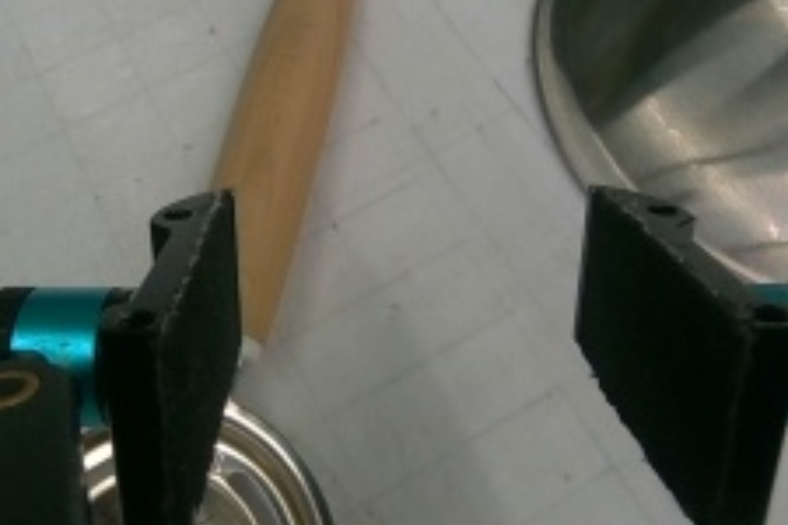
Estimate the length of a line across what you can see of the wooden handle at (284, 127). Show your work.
Actual size ≈ 2.1 cm
Edges: (237, 115), (325, 139)
Apparent size = sqrt((325 - 237)^2 + (139 - 115)^2) = 91 px
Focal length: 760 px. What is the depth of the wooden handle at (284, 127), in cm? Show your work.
Distance = focal length * actual size / apparent size = 760 * 2.1 / 91 = 17.5 cm
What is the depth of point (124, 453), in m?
0.068
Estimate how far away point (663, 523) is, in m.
0.152
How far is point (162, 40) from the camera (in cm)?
20.7
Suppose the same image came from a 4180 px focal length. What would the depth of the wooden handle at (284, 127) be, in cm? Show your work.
Distance = focal length * actual size / apparent size = 4180 * 2.1 / 91 = 96.5 cm
